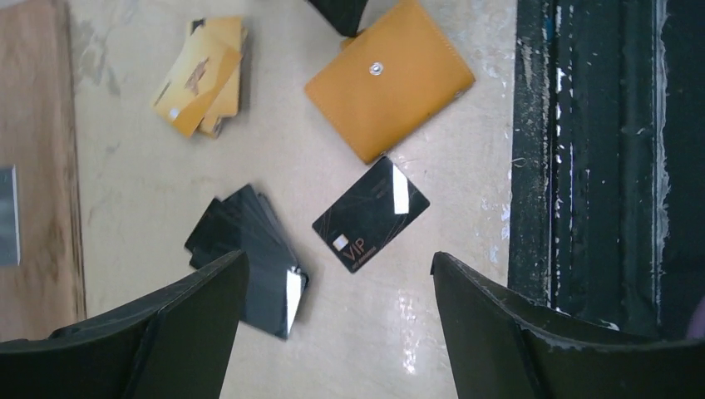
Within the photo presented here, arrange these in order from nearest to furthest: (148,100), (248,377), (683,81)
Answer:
1. (683,81)
2. (248,377)
3. (148,100)

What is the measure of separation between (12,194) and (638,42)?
1.840 ft

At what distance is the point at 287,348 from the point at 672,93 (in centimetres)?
34.0

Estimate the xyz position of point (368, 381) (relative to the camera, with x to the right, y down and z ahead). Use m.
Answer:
(0.008, 0.142, 0.284)

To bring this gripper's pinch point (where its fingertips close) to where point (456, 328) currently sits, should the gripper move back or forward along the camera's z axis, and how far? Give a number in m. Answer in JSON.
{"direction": "back", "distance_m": 0.033}

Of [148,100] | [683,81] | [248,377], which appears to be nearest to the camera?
[683,81]

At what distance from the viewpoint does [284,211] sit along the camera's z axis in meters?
0.304

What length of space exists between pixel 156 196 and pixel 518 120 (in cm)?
32.1

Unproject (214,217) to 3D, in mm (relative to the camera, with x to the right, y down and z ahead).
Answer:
(-119, 12, 296)

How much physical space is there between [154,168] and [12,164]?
0.161m

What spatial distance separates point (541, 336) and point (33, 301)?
0.457 m

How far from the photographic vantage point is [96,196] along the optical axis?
34.9 cm

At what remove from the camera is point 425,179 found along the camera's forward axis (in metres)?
0.280

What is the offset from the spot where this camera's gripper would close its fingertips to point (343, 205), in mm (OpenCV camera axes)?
(-4, -22, 145)

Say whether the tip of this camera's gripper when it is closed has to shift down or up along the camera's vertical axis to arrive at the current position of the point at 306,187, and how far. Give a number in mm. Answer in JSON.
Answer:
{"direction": "up", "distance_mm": 37}

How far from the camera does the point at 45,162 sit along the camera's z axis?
35.1cm

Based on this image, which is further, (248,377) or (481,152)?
(248,377)

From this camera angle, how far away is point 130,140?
0.342 m

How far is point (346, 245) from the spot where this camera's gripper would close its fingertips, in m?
0.143

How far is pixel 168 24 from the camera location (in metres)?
0.337

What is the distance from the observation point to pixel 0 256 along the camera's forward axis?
35.0 centimetres

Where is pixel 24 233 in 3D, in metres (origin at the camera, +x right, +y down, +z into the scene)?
(-0.333, 0.030, 0.353)

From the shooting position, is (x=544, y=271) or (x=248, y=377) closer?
(x=544, y=271)

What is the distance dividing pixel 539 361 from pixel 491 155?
226 mm

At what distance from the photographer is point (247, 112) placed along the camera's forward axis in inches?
12.41

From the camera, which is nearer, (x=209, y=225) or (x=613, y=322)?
(x=613, y=322)

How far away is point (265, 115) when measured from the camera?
311 millimetres
